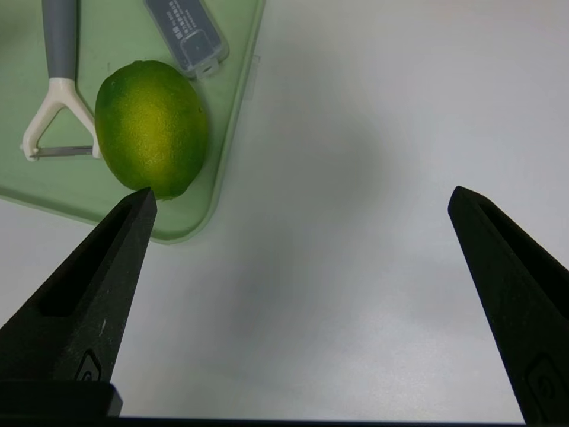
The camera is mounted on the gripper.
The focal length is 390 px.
Along the camera's viewing axis, point [250, 128] is 263 mm out.
The image puts point [243, 319] at a depth of 261 mm.
The estimated distance from point [336, 343] to point [243, 319] is 64 mm.
The distance between the lens and point [166, 325] is 270 mm.
